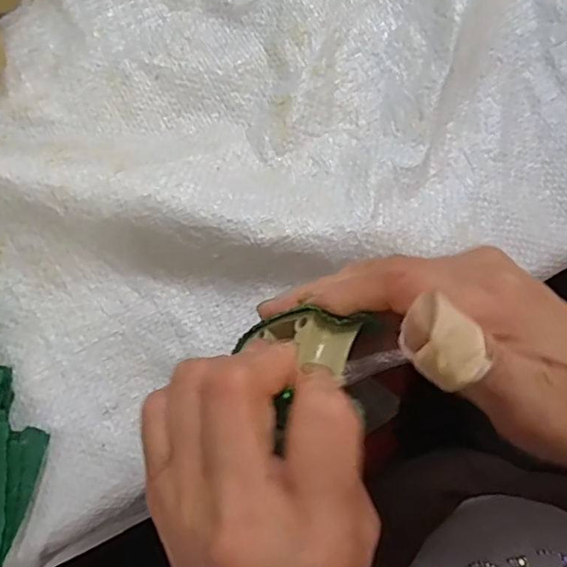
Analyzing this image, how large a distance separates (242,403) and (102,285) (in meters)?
0.142

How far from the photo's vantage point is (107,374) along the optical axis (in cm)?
27.3

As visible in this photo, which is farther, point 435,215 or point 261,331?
point 435,215

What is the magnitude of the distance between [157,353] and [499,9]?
0.264m

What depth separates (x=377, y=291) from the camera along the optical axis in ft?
0.626

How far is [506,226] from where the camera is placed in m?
0.291

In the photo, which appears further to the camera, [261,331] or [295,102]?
[295,102]

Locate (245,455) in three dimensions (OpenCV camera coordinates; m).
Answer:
(-0.011, 0.049, 0.165)

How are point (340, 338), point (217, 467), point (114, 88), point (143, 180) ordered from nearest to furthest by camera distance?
point (217, 467) → point (340, 338) → point (143, 180) → point (114, 88)

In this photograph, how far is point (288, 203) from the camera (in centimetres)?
27.1

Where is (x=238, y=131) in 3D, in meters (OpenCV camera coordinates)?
(-0.024, -0.081, 0.289)

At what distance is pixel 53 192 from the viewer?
253 mm

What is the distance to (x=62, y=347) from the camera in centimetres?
27.3

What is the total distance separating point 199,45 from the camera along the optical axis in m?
0.292

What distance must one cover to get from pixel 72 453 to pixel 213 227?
0.127 meters

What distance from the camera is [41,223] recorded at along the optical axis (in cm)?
26.3

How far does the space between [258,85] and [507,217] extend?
0.147 meters

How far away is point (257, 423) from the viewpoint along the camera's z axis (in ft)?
0.550

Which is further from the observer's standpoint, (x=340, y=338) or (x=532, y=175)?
(x=532, y=175)

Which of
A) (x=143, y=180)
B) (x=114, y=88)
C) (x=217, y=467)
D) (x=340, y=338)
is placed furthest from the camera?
(x=114, y=88)

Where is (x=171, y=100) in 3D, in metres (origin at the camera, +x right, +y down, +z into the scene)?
(-0.061, -0.099, 0.289)

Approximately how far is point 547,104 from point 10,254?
29.4 cm

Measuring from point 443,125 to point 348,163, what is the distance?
0.057 meters
